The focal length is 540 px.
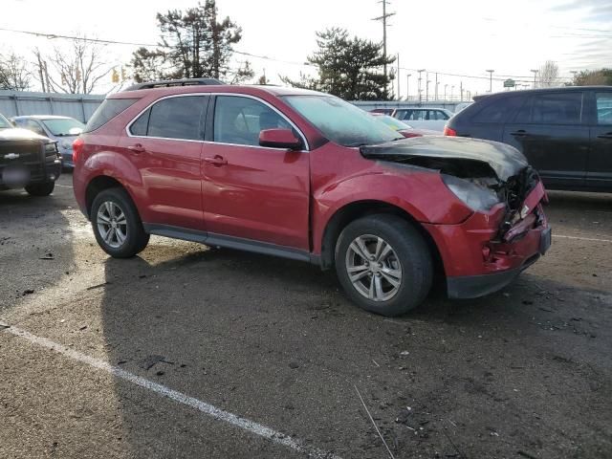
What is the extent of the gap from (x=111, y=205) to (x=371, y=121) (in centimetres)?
294

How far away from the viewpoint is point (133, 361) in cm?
352

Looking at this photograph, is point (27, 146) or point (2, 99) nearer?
point (27, 146)

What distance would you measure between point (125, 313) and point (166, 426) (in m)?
1.76

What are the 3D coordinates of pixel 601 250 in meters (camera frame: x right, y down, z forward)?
(3.22, 0.22, 5.86)

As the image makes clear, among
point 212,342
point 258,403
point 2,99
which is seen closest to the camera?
point 258,403

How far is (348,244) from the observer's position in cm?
421

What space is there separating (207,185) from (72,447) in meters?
2.77

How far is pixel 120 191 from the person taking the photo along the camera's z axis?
19.0 ft

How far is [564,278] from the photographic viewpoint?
491 cm

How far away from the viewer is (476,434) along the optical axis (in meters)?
2.66

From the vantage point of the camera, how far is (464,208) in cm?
370

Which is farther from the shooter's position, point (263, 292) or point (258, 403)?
point (263, 292)

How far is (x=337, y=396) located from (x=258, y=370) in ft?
1.88

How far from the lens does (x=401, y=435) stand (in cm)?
267

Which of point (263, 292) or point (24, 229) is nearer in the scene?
point (263, 292)

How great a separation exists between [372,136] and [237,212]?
4.56 ft

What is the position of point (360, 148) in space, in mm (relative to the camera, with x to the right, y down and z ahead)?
(429, -631, 4188)

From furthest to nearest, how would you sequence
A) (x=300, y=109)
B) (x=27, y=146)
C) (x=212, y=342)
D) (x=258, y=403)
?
(x=27, y=146), (x=300, y=109), (x=212, y=342), (x=258, y=403)

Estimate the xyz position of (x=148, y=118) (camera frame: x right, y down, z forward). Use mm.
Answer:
(-1620, -1147, 5520)

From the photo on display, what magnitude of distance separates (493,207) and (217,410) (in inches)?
90.0

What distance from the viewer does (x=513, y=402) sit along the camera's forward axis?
2938mm

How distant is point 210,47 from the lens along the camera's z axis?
40.8 m
